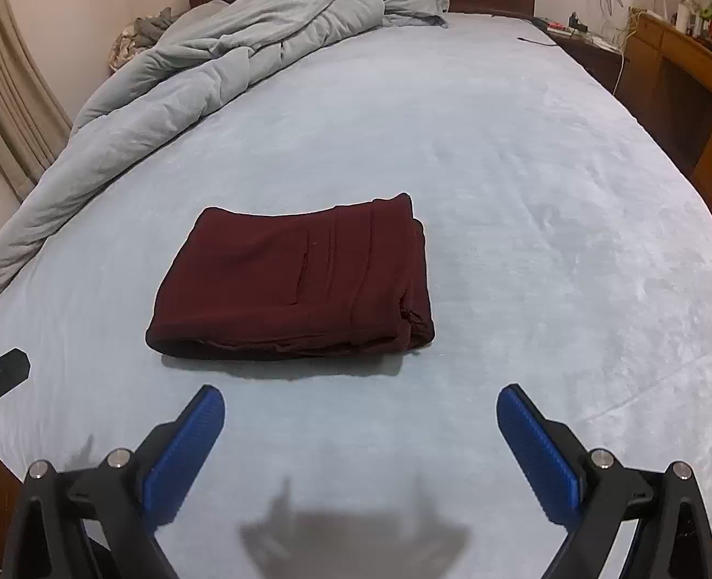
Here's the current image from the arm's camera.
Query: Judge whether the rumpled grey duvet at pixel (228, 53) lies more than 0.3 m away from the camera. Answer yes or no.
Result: yes
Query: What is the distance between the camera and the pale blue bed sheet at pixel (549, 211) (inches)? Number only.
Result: 14.7
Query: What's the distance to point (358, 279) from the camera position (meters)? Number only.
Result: 0.300
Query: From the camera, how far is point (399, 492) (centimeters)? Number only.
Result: 23.4
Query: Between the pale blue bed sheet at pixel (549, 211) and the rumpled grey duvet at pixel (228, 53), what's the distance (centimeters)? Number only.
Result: 85.7
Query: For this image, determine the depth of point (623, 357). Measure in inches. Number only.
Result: 9.9
